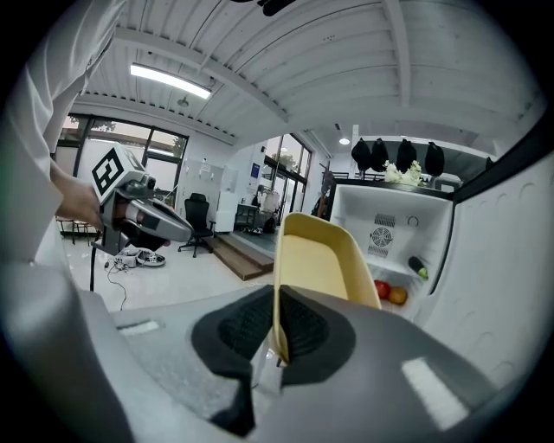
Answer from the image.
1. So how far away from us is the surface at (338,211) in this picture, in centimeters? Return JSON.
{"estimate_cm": 46}
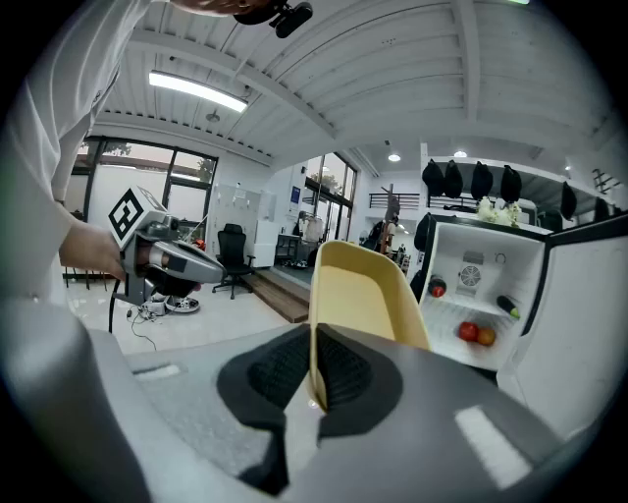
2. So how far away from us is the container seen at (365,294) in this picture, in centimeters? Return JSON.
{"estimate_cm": 18}
